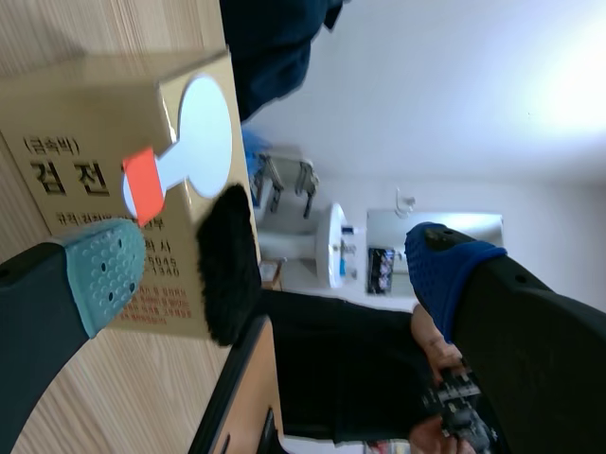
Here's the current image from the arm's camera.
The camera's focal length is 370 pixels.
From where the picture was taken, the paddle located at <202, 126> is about 20.8 cm away.
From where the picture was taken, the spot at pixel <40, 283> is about 7.7 cm away.
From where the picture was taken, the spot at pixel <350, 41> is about 131.6 cm away.
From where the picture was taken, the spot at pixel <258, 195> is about 235.3 cm away.
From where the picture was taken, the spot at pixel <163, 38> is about 34.4 cm away.
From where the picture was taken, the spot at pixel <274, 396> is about 84.0 cm away.
